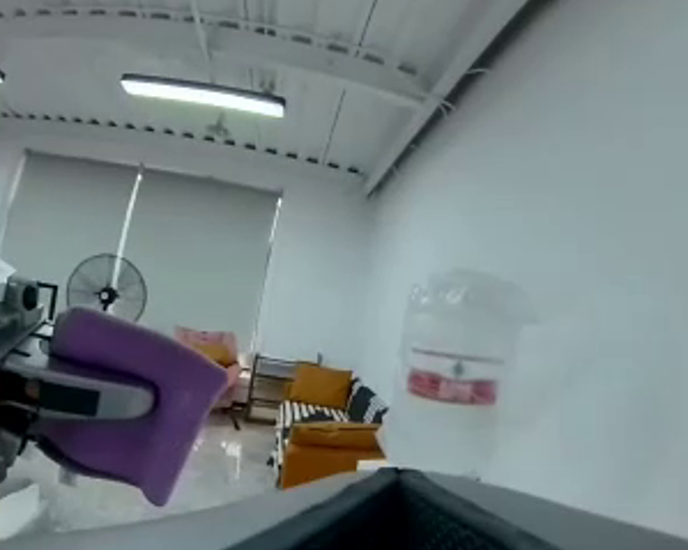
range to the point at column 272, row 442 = 114.6 inches
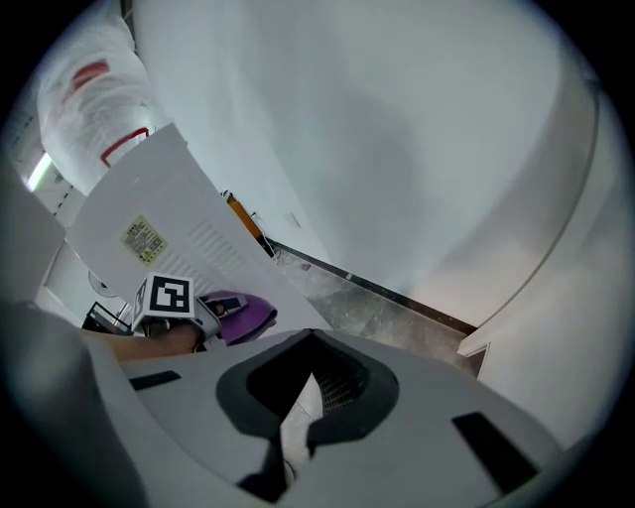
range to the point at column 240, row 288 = 12.1 inches
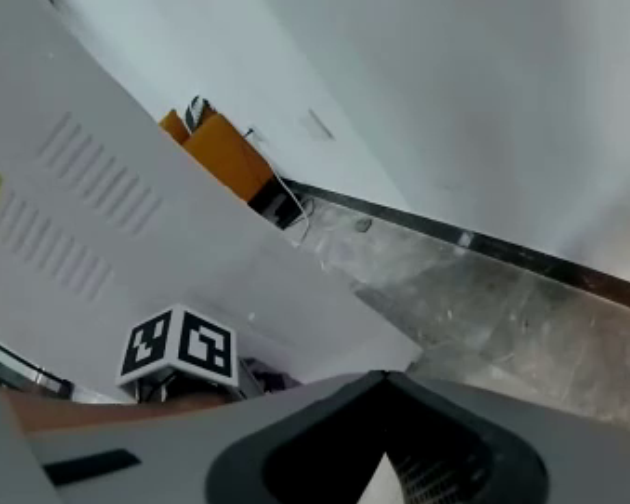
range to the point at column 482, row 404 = 2.8 inches
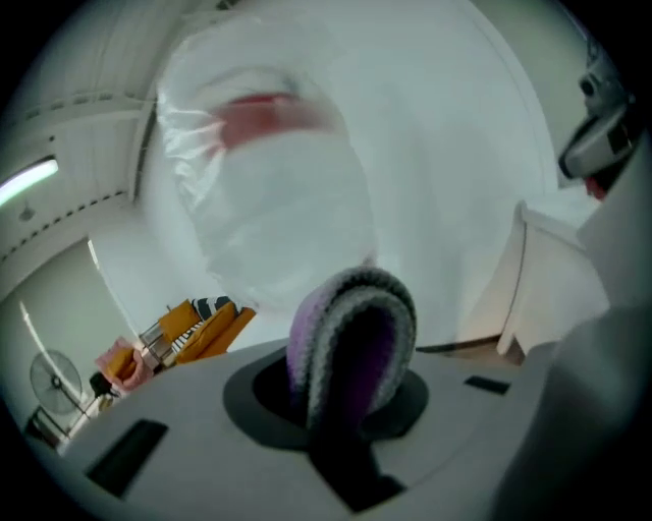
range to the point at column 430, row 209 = 17.8 inches
